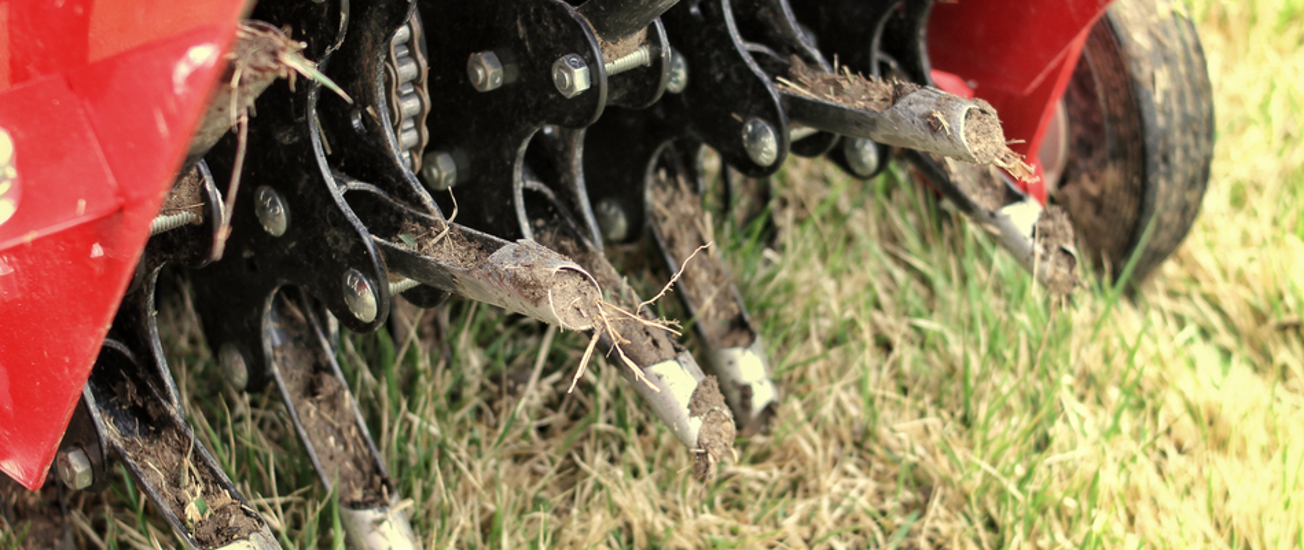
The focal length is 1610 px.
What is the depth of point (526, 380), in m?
0.795
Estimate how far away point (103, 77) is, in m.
0.482
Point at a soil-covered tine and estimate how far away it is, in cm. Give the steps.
Position in the image: (641, 345)
Endpoints: (525, 186), (723, 458)
Apparent size = √((723 - 525)² + (458 - 186)²) = 336 px
True size ≈ 12.5 cm
Distance = focal length × true size / apparent size = 1610 × 12.5 / 336 = 59.9 cm
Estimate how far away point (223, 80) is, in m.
0.462
